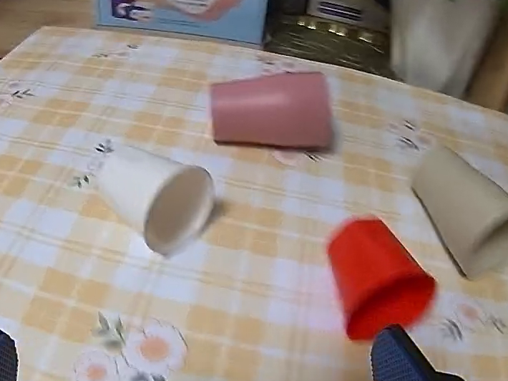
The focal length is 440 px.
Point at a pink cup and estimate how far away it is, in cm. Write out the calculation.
Position in the image: (270, 109)
Edge pixels: (209, 112), (332, 112)
Span in the image = 332 - 209 = 123 px
True span ≈ 10.8 cm
Depth = focal length · true span / span in the image = 440 · 10.8 / 123 = 38.6 cm
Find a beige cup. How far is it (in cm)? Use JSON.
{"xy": [471, 211], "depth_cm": 28.9}
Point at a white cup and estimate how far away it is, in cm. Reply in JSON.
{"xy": [154, 197], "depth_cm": 27.5}
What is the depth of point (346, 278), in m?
0.261
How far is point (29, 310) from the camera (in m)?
0.274
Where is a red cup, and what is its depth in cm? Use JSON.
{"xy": [378, 276], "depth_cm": 23.9}
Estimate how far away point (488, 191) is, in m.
0.290
